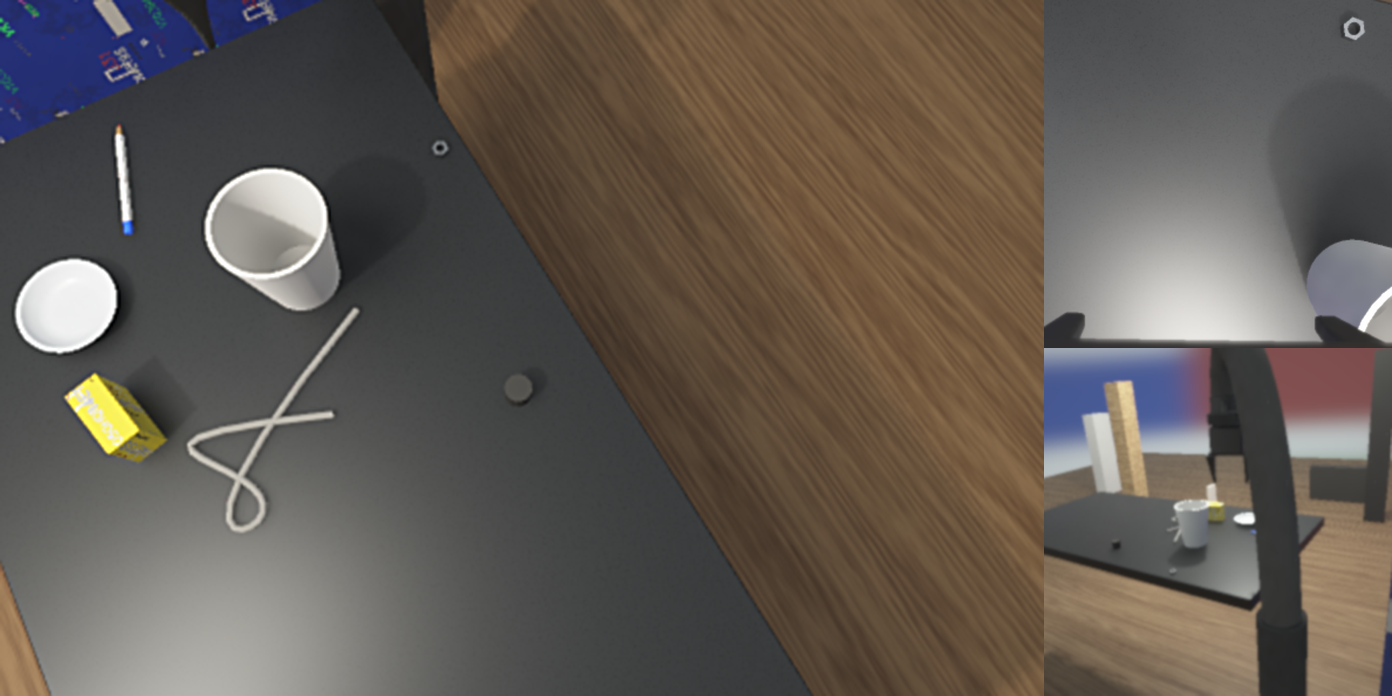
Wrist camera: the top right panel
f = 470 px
Prompt: Work out how far the nut at (1356, 25) is from the camera's viewpoint.
Response: The depth is 32.7 cm.

Prompt: 20 cm: is point (1331, 236) farther than that from the camera?
Response: yes

Prompt: Report the depth value at point (1290, 266).
Response: Looks like 34.1 cm.

Prompt: Is point (1137, 330) at less than 22 cm from the camera?
Response: no

Prompt: Estimate how far from the lens point (1219, 86) is.
Response: 32.2 cm or so.

Prompt: Tell me the distance between the camera and point (1173, 44).
Response: The camera is 31.5 cm from point (1173, 44).

Prompt: What's the length of the vector from point (1290, 266) to the nut at (1356, 25)?
Response: I'd say 17.0 cm.

